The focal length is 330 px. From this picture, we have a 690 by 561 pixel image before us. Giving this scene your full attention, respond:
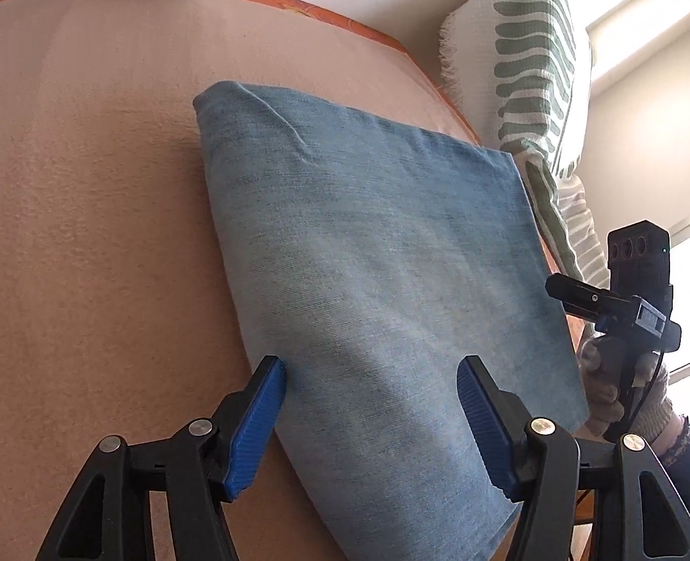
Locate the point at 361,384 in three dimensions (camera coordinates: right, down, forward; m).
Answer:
(0.005, 0.036, 0.113)

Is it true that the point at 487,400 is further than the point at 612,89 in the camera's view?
No

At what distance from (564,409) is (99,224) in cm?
28.4

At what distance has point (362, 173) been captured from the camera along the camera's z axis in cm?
15.5

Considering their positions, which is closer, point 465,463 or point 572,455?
point 572,455

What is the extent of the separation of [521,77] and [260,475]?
626mm

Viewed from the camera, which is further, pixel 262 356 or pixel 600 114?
pixel 600 114

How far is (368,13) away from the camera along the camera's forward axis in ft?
1.424

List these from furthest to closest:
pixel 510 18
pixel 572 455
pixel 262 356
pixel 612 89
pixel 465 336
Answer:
1. pixel 612 89
2. pixel 510 18
3. pixel 465 336
4. pixel 262 356
5. pixel 572 455

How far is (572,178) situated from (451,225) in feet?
2.857

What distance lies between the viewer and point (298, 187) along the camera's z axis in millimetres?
135

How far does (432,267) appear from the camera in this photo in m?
0.160

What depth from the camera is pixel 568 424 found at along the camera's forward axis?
173 mm

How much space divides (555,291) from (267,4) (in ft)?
1.452

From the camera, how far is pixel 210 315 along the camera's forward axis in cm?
13.4

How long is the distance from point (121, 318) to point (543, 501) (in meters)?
0.147

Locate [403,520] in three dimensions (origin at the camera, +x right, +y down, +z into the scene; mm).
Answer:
(20, 90, 100)

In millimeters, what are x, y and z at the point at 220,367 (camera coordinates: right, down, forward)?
(-52, 36, 128)

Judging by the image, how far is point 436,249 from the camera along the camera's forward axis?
16.6cm

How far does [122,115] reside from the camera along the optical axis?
13.9 cm

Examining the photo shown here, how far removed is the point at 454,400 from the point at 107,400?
5.67 inches

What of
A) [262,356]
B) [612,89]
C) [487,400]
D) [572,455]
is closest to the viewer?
[572,455]

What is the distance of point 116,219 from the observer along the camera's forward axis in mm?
121
